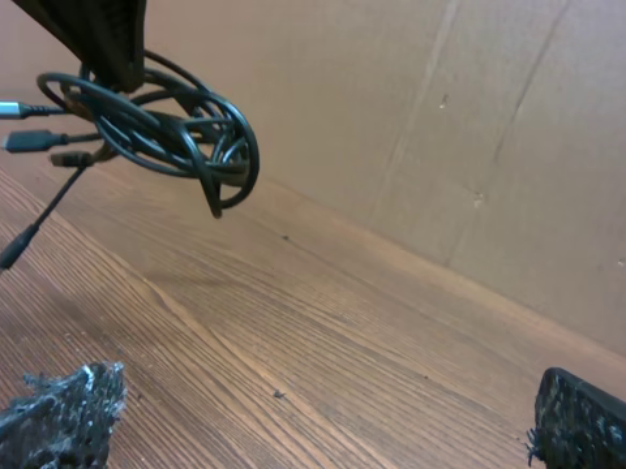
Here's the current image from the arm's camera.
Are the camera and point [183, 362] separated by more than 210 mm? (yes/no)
Yes
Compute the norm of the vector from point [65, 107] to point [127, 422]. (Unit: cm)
~20.3 cm
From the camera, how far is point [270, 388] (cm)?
~34.2 cm
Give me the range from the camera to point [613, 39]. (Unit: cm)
~47.9 cm
